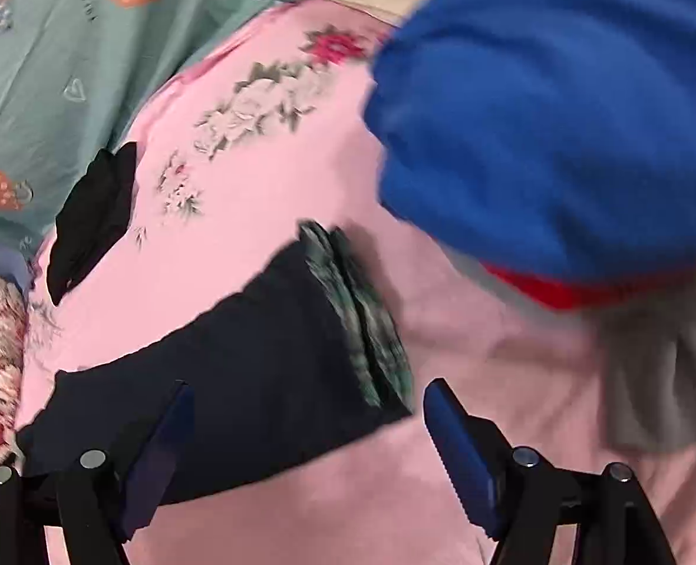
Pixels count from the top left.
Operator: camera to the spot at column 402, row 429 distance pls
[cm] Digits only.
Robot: 16.4
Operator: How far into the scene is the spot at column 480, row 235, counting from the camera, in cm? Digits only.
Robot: 12.4
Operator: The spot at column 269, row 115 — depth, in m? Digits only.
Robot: 0.364
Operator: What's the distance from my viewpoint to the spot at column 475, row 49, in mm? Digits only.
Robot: 130
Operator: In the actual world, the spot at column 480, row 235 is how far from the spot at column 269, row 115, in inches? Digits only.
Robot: 12.6
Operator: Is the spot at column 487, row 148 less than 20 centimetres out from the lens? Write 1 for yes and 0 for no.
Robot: 1
